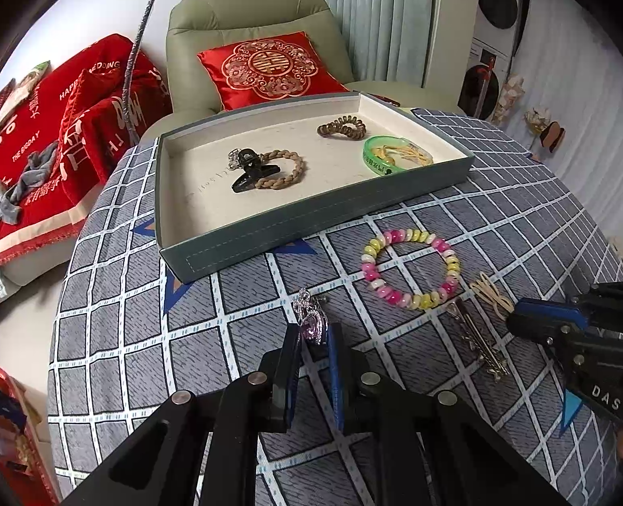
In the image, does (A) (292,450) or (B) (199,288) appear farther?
(B) (199,288)

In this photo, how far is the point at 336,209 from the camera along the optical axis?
0.167 meters

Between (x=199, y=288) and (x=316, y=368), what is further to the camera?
(x=199, y=288)

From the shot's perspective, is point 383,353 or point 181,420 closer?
point 181,420

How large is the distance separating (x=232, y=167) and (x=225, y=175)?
12 millimetres

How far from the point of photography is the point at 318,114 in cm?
31.8

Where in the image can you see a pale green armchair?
(248, 32)

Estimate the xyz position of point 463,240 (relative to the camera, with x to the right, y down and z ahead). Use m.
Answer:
(0.123, -0.012, 0.175)

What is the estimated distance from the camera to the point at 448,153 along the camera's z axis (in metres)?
0.234

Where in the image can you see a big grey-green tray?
(312, 217)

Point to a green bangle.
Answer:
[383, 157]

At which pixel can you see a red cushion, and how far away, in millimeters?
[268,68], 617 millimeters

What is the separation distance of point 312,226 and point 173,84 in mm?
980

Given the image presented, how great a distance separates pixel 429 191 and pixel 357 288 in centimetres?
13.0

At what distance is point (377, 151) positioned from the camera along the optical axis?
0.233 m

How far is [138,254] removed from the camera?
0.166m

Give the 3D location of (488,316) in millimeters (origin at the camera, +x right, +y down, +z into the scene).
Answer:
(120, 41, 133)

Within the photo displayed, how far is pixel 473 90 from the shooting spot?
3.506 ft

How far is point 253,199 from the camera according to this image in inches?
7.69

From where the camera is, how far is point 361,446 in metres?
0.091

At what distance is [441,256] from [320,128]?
7.54 inches

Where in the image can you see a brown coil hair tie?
(343, 127)

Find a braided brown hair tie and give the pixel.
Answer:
(288, 169)
